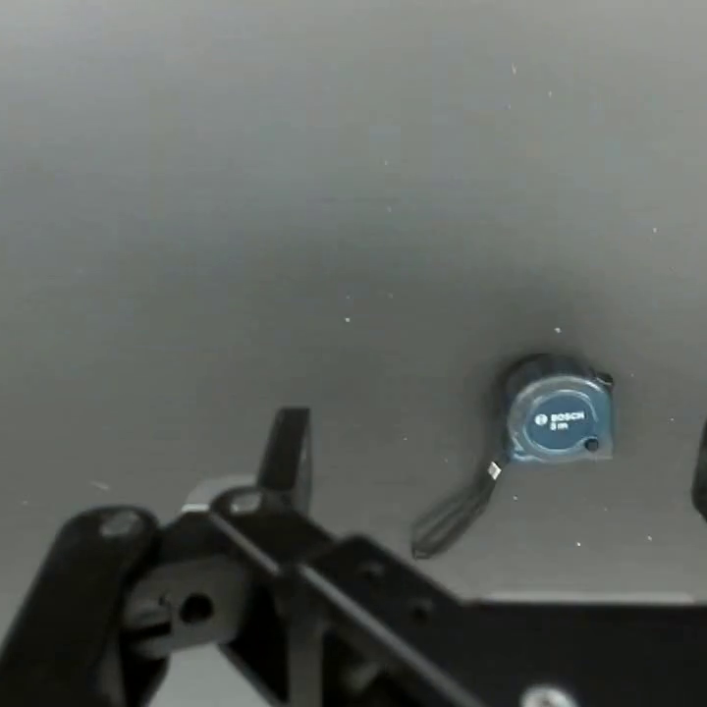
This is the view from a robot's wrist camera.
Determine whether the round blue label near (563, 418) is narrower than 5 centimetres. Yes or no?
yes
